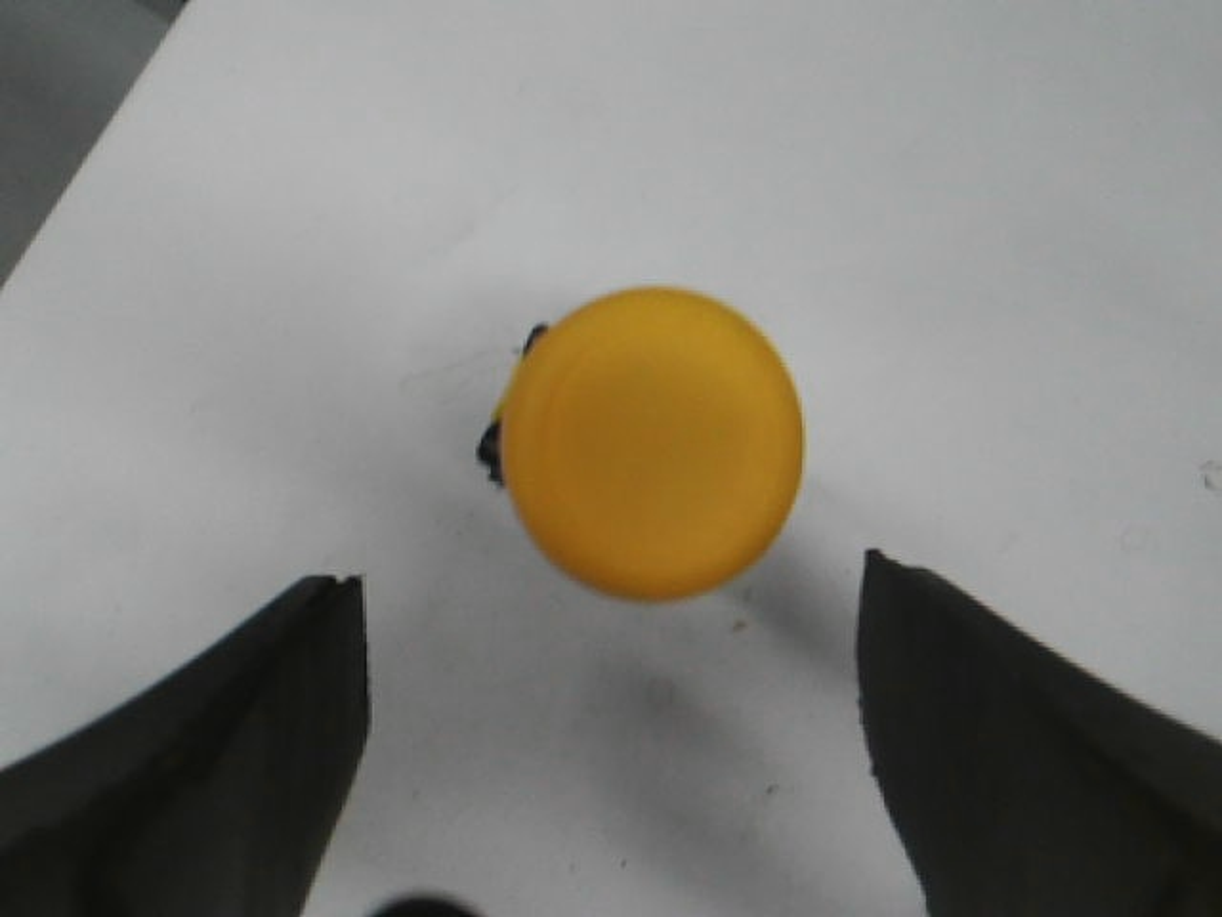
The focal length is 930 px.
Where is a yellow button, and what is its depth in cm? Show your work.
Pixel: (652, 419)
Endpoints: (652, 289), (652, 598)
Size in pixels = 598 − 289 = 309 px
True size ≈ 3.9 cm
Distance from the camera = focal length × true size ÷ size in pixels = 930 × 3.9 ÷ 309 = 11.7 cm
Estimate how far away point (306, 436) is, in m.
0.188
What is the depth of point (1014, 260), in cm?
20.5
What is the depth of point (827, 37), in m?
0.204
